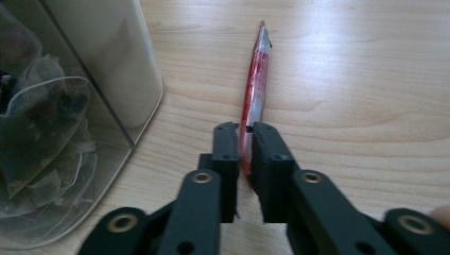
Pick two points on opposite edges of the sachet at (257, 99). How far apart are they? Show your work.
True size ~ 1.5 cm
Opposite edges: (245, 97), (265, 101)
Apparent size = sqrt((265 - 245)**2 + (101 - 97)**2) = 20 px
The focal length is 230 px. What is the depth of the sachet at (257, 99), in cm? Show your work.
Distance from the camera = focal length * true size / apparent size = 230 * 1.5 / 20 = 17.2 cm
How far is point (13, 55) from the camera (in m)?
0.080
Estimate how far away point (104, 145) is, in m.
0.130
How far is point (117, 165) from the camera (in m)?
0.143
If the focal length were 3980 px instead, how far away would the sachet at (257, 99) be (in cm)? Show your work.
Distance from the camera = focal length * true size / apparent size = 3980 * 1.5 / 20 = 298.5 cm
